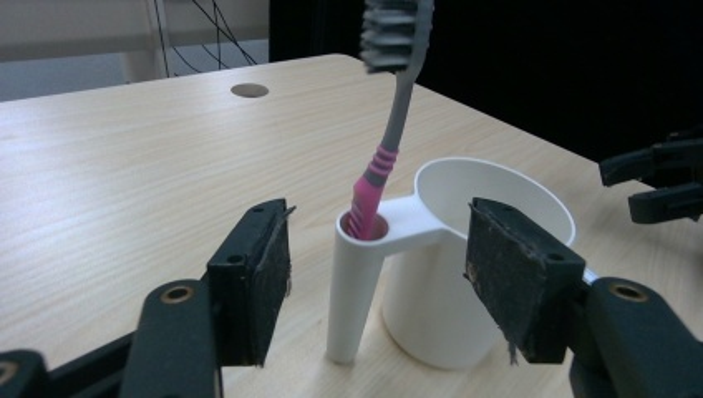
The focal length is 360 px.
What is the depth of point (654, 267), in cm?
29.6
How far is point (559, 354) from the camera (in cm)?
7.5
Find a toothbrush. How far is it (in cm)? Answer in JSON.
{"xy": [397, 19], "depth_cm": 9.7}
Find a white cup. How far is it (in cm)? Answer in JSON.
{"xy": [440, 325], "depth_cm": 18.0}
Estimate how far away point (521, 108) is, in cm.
75.9
